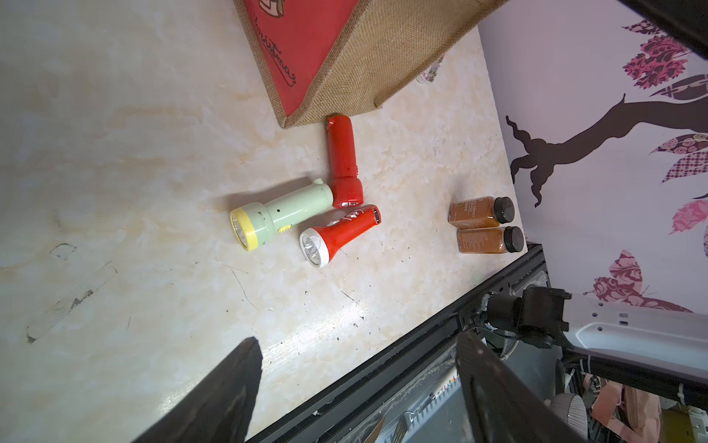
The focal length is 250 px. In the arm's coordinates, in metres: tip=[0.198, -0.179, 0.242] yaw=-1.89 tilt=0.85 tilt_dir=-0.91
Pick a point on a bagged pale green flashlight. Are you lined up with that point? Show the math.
Bagged pale green flashlight: pixel (259, 220)
Spot straight below the gripper: (251, 296)
Offset right in the image ≈ -0.006 m, after correcting for the viewing angle (in raw pixels, the point is right of the landing spot)
Offset up in the image ≈ 0.076 m
Image right, in the arm's axes = (cos(yaw), sin(yaw)) = (cos(-1.89), sin(-1.89)) = (-0.314, -0.949)
Image up, in the arm's axes = (-sin(yaw), cos(yaw)) = (0.949, -0.314)
Move = offset right × image right + offset up × image up = -0.006 × (-0.314, -0.949) + 0.076 × (0.949, -0.314) = (0.074, -0.018) m
Goal = tip + move = (0.198, -0.179) + (0.074, -0.018) = (0.272, -0.197) m
Distance to move = √(0.074² + (-0.018)²) = 0.076 m
Lined up (within 0.02 m)? 0.076 ≥ 0.02, so no
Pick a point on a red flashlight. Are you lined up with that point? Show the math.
Red flashlight: pixel (323, 240)
Spot straight below the gripper: (251, 296)
Offset right in the image ≈ 0.068 m
Offset up in the image ≈ 0.060 m
Image right, in the arm's axes = (cos(yaw), sin(yaw)) = (cos(-1.89), sin(-1.89)) = (-0.314, -0.949)
Image up, in the arm's axes = (-sin(yaw), cos(yaw)) = (0.949, -0.314)
Move = offset right × image right + offset up × image up = 0.068 × (-0.314, -0.949) + 0.060 × (0.949, -0.314) = (0.036, -0.083) m
Goal = tip + move = (0.198, -0.179) + (0.036, -0.083) = (0.234, -0.262) m
Distance to move = √(0.036² + (-0.083)²) = 0.090 m
Lined up (within 0.02 m)? 0.090 ≥ 0.02, so no
